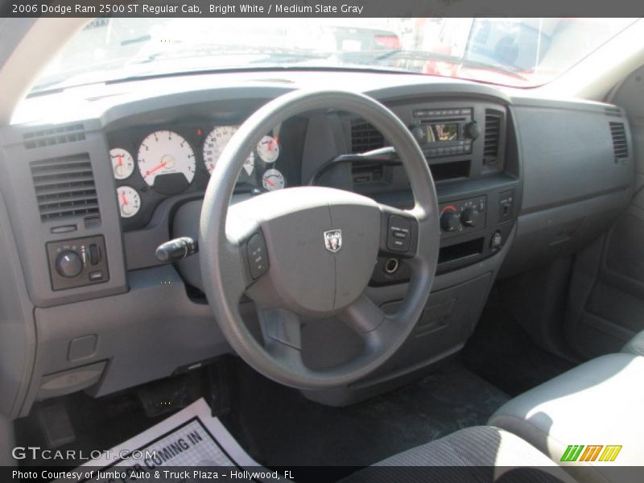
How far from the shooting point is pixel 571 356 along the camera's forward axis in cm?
282

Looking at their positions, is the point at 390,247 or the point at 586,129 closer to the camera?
the point at 390,247

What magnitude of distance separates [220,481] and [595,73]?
84.8 inches

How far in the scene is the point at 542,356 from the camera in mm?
2836

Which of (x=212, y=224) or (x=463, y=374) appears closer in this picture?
(x=212, y=224)

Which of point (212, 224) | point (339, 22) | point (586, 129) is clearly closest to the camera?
point (212, 224)

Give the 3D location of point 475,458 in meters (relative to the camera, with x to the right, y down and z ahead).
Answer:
(0.32, 0.46, 1.34)

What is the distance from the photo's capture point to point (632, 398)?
144cm

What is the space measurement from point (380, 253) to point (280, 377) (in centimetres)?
38

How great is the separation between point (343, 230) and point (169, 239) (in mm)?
511

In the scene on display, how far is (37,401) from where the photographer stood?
5.55 feet

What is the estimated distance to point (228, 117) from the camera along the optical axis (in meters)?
1.67

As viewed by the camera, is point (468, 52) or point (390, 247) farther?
point (468, 52)

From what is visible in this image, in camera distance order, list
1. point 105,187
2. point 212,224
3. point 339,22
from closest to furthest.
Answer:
point 212,224, point 105,187, point 339,22

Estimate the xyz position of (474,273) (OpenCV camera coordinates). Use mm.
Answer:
(527, 110, 2207)

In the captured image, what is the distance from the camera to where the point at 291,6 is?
6.27 feet

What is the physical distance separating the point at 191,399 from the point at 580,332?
1766mm

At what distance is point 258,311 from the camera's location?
55.0 inches

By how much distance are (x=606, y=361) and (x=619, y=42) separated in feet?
4.92

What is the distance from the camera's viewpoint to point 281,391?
224 centimetres

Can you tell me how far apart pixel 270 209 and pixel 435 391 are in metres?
1.44

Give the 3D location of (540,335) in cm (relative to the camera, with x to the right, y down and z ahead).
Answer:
(99, 43, 290)

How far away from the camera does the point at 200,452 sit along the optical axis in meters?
1.95
